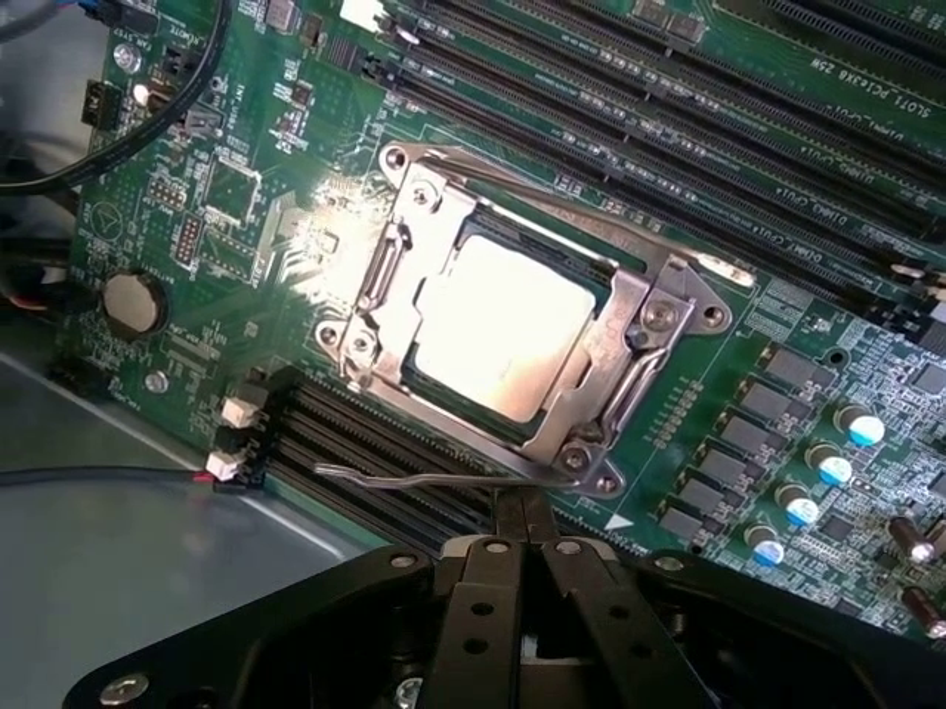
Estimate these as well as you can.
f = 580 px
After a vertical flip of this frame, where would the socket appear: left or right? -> Right.
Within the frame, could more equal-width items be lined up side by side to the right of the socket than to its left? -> No.
